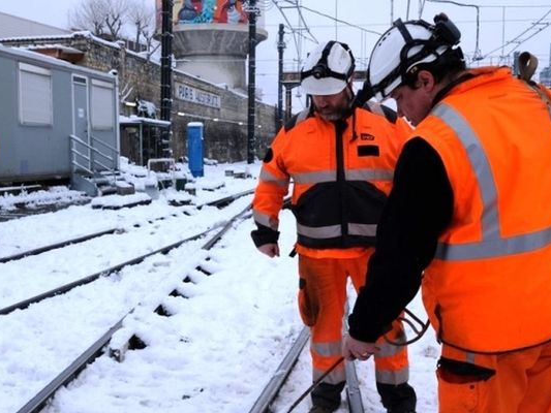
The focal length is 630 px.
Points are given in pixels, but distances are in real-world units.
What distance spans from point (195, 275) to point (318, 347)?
3959 mm

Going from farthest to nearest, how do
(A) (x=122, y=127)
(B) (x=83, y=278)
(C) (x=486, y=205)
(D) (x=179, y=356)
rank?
(A) (x=122, y=127) → (B) (x=83, y=278) → (D) (x=179, y=356) → (C) (x=486, y=205)

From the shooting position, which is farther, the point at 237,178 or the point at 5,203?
the point at 237,178

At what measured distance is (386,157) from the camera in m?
3.65

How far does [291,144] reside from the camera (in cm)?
375

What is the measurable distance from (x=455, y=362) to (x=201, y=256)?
21.4 ft

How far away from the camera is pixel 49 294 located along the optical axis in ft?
22.3

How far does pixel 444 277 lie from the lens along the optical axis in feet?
7.00

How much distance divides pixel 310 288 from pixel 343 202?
1.90ft

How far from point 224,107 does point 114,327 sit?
3735cm

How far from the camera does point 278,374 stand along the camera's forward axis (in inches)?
169

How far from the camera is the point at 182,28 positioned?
161ft

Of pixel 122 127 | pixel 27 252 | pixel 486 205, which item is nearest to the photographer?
pixel 486 205

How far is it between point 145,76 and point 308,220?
26507mm

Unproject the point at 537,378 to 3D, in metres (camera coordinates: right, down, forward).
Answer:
(0.95, 0.63, 2.27)

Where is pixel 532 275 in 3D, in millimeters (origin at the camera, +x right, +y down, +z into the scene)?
(843, 225, 2042)

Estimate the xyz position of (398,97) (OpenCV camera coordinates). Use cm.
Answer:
(47, -42, 240)

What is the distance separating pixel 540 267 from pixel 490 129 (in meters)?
0.48

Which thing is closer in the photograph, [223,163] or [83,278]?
[83,278]

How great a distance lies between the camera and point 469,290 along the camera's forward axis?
2.07 metres

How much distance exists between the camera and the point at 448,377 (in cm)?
218

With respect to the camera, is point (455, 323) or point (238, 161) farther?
point (238, 161)

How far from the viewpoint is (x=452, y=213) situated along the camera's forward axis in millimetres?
2082
